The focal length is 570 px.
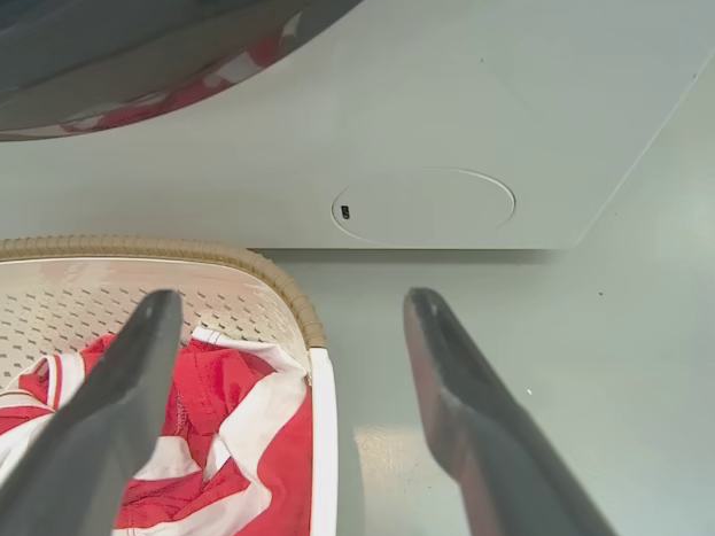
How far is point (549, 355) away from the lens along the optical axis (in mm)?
381

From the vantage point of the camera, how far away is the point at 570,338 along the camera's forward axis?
38.4cm

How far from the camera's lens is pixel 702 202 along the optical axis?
413mm

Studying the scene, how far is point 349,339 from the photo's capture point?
1.257 feet

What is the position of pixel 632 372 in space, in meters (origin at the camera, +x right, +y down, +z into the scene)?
(0.176, 0.067, 0.369)

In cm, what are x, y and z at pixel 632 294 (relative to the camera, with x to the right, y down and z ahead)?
(18.5, 1.8, 39.1)

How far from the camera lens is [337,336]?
0.38m

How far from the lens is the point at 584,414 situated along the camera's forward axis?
0.36 metres

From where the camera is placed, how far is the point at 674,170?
1.400ft

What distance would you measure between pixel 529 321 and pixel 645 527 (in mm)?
139

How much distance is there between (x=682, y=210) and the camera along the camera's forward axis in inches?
16.22

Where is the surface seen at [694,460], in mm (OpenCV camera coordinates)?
(201, 116, 343)

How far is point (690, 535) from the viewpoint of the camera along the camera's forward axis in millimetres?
325
